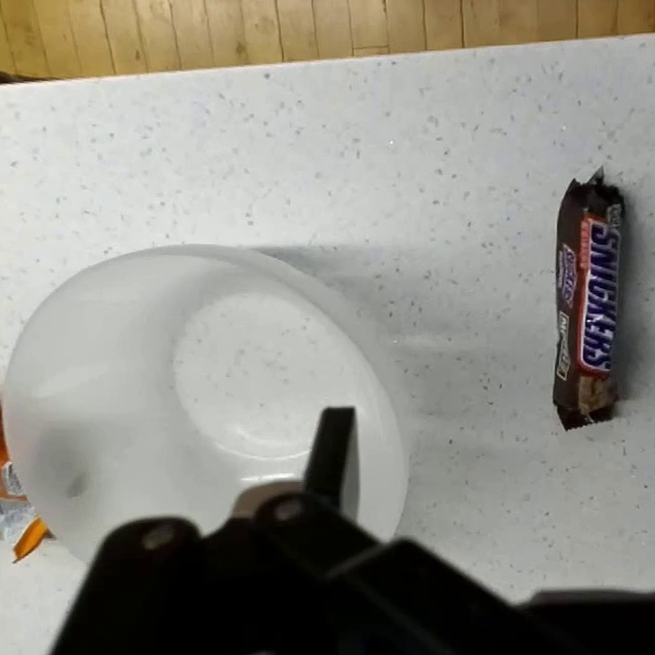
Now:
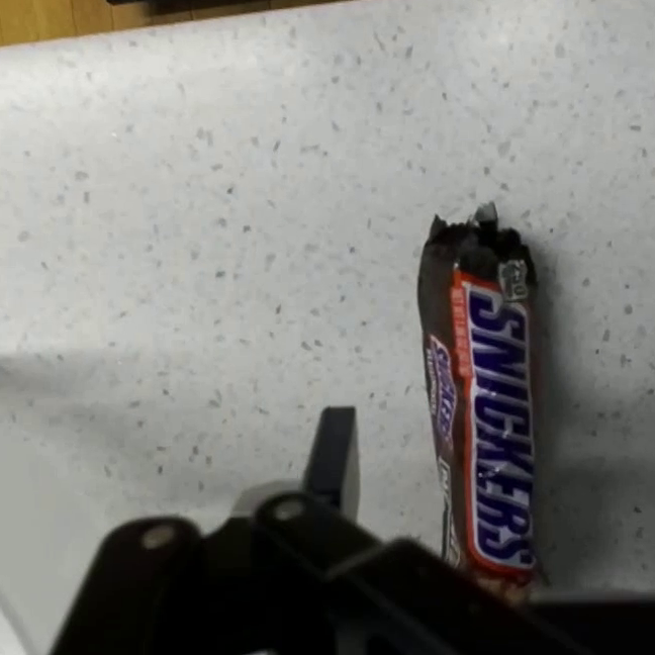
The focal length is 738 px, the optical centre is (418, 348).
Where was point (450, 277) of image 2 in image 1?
[581, 215]
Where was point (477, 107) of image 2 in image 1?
[598, 110]
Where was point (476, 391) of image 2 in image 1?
[590, 277]
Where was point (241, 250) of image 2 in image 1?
[449, 188]
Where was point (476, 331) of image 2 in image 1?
[593, 244]
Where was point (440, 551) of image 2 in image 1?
[552, 364]
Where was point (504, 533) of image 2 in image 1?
[598, 352]
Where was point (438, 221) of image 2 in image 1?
[574, 182]
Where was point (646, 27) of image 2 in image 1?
out of view
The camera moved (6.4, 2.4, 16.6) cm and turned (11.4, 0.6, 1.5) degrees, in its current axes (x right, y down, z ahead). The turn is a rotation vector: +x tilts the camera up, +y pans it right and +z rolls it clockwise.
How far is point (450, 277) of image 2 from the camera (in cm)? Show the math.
In image 1: (581, 215)
Lens distortion: small
With the camera's turn undone = (581, 215) rotated by (-11.4, -0.6, -1.5) degrees = (569, 359)
Parallax in x = 569 - 450 = 119 px
Pixels from centre = 569 - 418 = 151 px
Depth = (focal length * move right - pixels from centre * move ahead) / parallax = (738 * 6.4 - 151 * 16.6) / 119 = (4723.2 - 2506.6) / 119 = 2216.6 / 119 = 18.6 cm
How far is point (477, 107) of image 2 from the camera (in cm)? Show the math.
In image 1: (598, 110)
Lens distortion: small
With the camera's turn undone = (598, 110) rotated by (-11.4, -0.6, -1.5) degrees = (578, 260)
Parallax in y = 260 - 107 = 153 px
Pixels from centre = 260 - 348 = -88 px
Depth = (focal length * move down - pixels from centre * move ahead) / parallax = (738 * 2.4 - (-88) * 16.6) / 153 = (1771.2 - (-1460.8)) / 153 = 3232 / 153 = 21.1 cm
